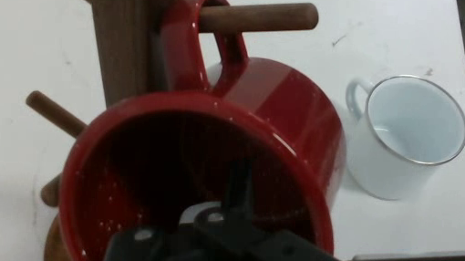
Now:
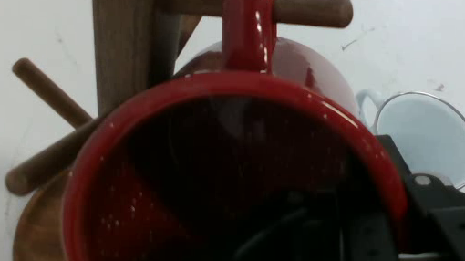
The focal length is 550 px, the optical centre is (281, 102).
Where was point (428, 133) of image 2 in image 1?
[419, 113]
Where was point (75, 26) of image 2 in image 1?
[81, 49]
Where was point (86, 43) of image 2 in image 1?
[93, 63]
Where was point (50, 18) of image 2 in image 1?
[58, 44]
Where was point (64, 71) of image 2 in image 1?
[75, 91]
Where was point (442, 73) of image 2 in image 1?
[430, 58]
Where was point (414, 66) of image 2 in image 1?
[402, 54]
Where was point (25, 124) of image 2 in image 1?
[44, 142]
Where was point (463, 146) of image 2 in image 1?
[451, 121]
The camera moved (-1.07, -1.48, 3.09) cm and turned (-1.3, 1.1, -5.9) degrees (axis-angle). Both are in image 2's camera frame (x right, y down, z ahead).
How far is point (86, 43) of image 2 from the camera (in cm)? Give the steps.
In image 1: (93, 63)
Lens distortion: small
Without the rotation = (93, 63) rotated by (1.3, -1.1, 5.9) degrees = (86, 30)
Shift in y = 30 − 43 = -13 px
Pixels from centre = 30 − 102 = -72 px
Depth = (focal length × move down − pixels from centre × move ahead) ÷ shift = (550 × (-1.48) − (-72) × 3.09) ÷ (-13) = (-814 − (-222.48)) ÷ (-13) = -591.52 ÷ (-13) = 45.5 cm
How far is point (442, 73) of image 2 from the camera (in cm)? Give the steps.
In image 1: (430, 58)
Lens distortion: small
Without the rotation = (430, 58) rotated by (1.3, -1.1, 5.9) degrees = (423, 61)
Shift in x = 423 − 442 = -19 px
Pixels from centre = 423 − 281 = 142 px
Depth = (focal length × move right − pixels from centre × move ahead) ÷ shift = (550 × (-1.07) − 142 × 3.09) ÷ (-19) = (-588.5 − 438.78) ÷ (-19) = -1027.28 ÷ (-19) = 54.1 cm
